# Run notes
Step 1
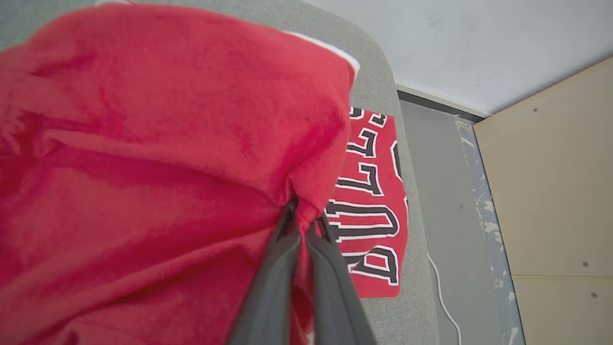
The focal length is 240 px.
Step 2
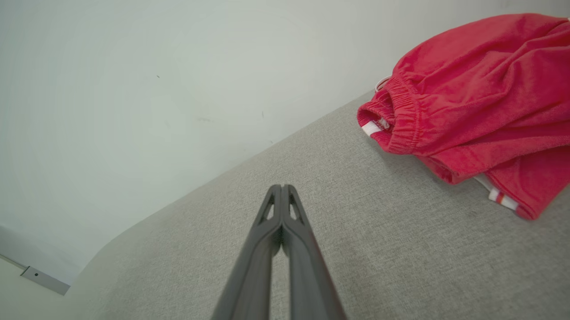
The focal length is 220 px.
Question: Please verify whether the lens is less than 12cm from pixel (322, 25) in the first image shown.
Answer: nope

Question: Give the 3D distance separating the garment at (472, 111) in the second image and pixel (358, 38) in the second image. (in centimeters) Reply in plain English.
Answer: Around 45.7cm, point to point.

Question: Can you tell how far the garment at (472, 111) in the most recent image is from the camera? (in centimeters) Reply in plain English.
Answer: Somewhere near 12.8cm.

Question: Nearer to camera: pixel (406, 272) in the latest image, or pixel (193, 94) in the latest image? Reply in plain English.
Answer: Pixel (406, 272) in the latest image.

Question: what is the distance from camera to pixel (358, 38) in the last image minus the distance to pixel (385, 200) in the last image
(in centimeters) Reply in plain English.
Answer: By about 32.1cm.

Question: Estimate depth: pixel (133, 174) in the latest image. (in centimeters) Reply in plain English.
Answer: Around 69.1cm.

